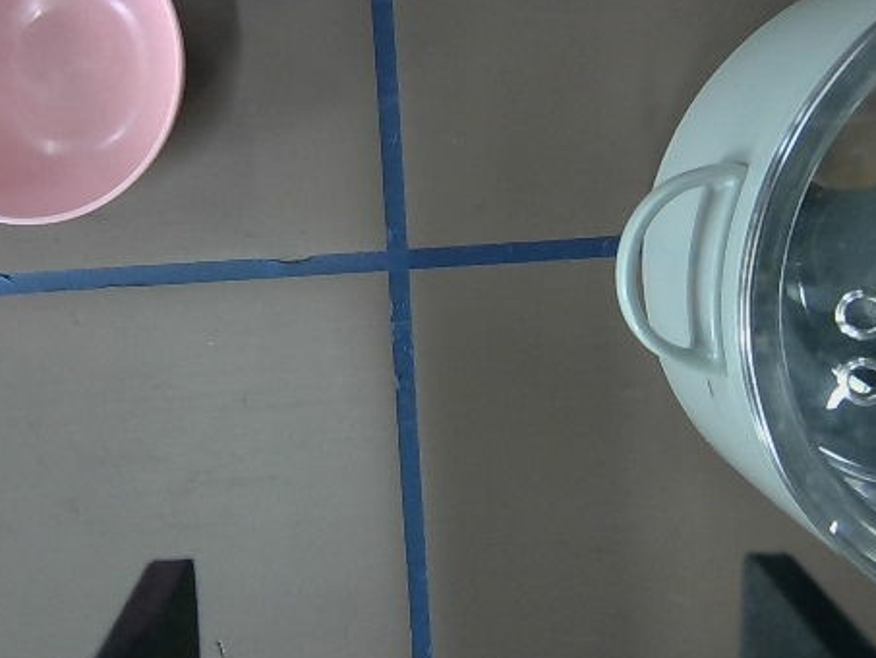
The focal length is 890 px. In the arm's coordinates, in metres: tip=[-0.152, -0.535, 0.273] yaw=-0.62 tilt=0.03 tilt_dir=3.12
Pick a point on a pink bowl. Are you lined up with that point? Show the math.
Pink bowl: at (22, 39)
Where the gripper would land: (433, 307)
Offset right in the picture ≈ -0.189 m
Offset up in the picture ≈ 0.127 m
Picture right, in the arm's axes = (cos(yaw), sin(yaw)) = (cos(-0.62), sin(-0.62)) = (0.814, -0.581)
Picture up, in the arm's axes = (-sin(yaw), cos(yaw)) = (0.581, 0.814)
Move = offset right × picture right + offset up × picture up = -0.189 × (0.814, -0.581) + 0.127 × (0.581, 0.814) = (-0.080, 0.213) m
Goal = tip + move = (-0.152, -0.535) + (-0.080, 0.213) = (-0.232, -0.322) m
Length of the move = √((-0.080)² + 0.213²) = 0.228 m
Lined up (within 0.02 m)? 0.228 ≥ 0.02, so no
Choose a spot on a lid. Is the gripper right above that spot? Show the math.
Lid: at (873, 320)
Where the gripper would land: (433, 307)
Offset right in the picture ≈ 0.188 m
Offset up in the picture ≈ 0.002 m
Picture right, in the arm's axes = (cos(yaw), sin(yaw)) = (cos(-0.62), sin(-0.62)) = (0.814, -0.581)
Picture up, in the arm's axes = (-sin(yaw), cos(yaw)) = (0.581, 0.814)
Move = offset right × picture right + offset up × picture up = 0.188 × (0.814, -0.581) + 0.002 × (0.581, 0.814) = (0.154, -0.108) m
Goal = tip + move = (-0.152, -0.535) + (0.154, -0.108) = (0.002, -0.643) m
Length of the move = √(0.154² + (-0.108)²) = 0.188 m
Lined up (within 0.02 m)? 0.188 ≥ 0.02, so no
